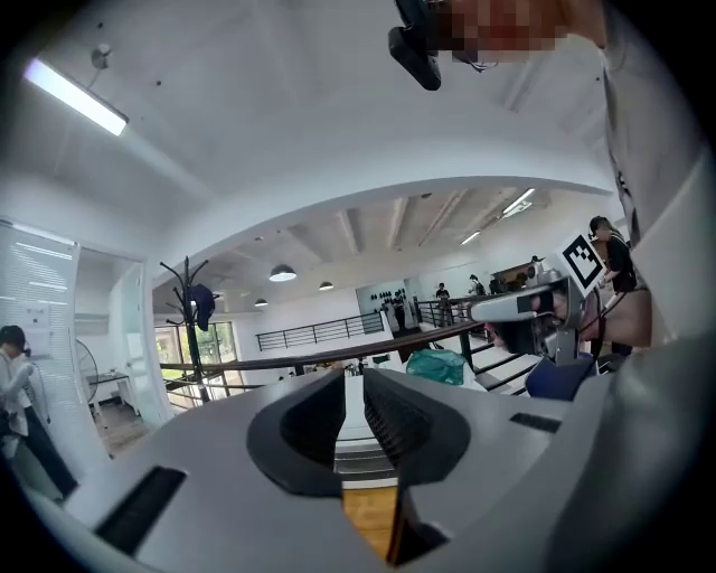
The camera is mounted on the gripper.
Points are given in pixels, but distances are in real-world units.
Compute the norm of the vector from the point at (309, 338) to the point at (445, 152). 7.19 m
Compute the norm of the vector from the point at (220, 166) to the point at (514, 272). 8.52 m
Compute the norm of the vector from the point at (269, 198) to the point at (376, 283). 5.64 m
From where this photo was taken, how far away is the point at (309, 338)? 6.84 m
How far is the point at (220, 166) from me, looking through this camera? 1.44 m
Which sits in front relative to the camera, the point at (376, 283) or the point at (445, 152)? the point at (445, 152)
